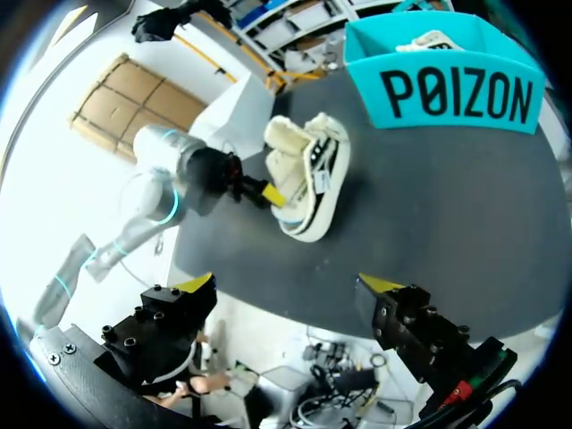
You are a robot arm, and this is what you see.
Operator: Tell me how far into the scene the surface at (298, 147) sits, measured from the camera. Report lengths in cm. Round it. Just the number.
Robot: 32
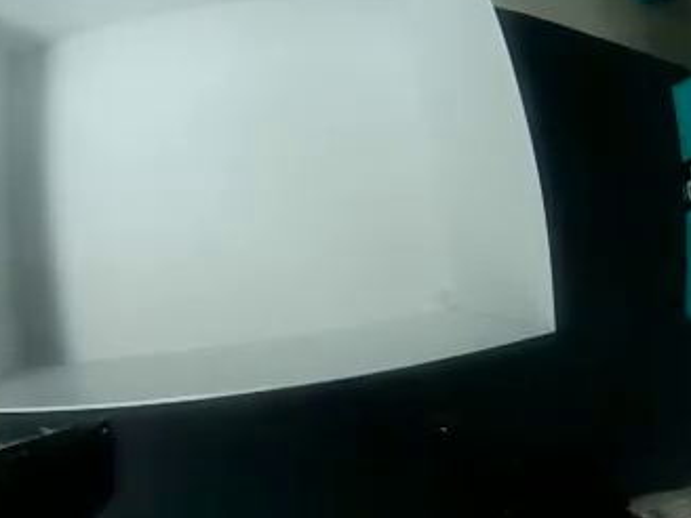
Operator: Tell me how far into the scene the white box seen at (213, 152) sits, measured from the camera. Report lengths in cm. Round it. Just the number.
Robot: 33
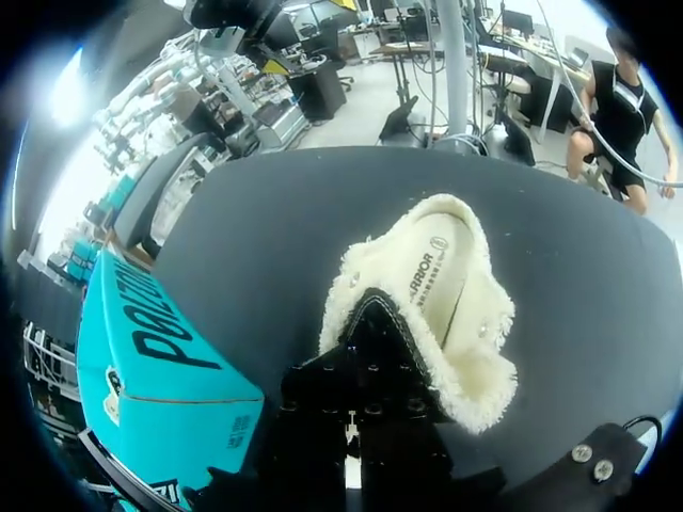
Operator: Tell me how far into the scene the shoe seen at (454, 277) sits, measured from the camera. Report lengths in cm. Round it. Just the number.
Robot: 16
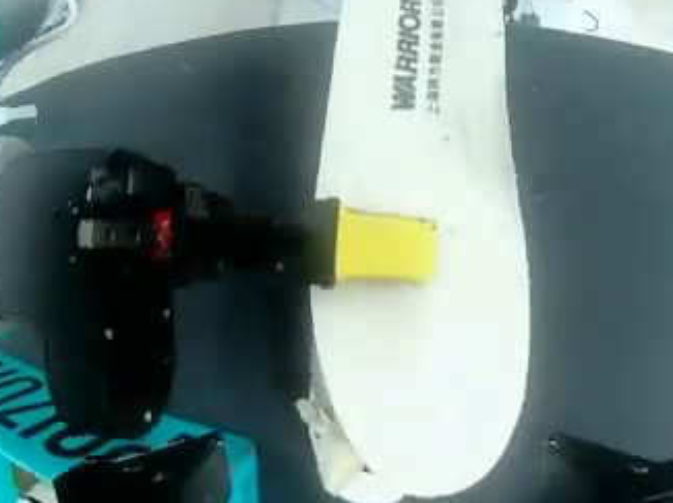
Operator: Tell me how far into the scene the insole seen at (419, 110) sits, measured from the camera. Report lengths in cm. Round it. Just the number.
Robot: 16
